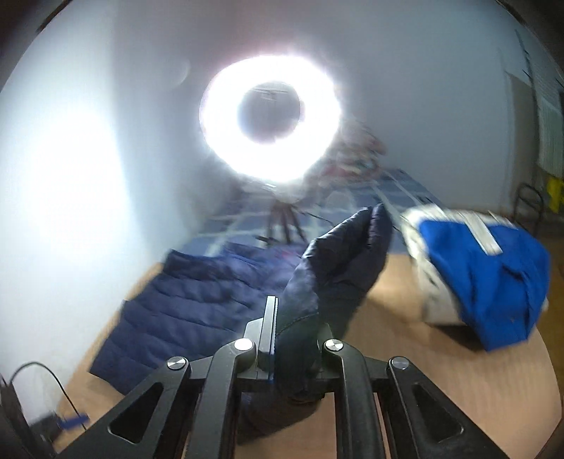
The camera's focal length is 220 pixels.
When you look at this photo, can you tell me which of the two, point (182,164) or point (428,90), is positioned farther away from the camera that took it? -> point (428,90)
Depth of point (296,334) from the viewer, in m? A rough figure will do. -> ~0.08 meters
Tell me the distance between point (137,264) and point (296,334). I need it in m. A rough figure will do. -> ~0.61 meters
